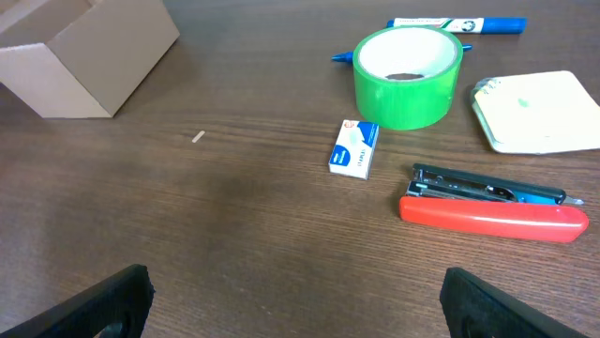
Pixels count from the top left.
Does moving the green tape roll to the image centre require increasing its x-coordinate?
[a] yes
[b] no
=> [b] no
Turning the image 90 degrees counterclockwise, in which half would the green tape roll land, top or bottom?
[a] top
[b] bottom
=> [a] top
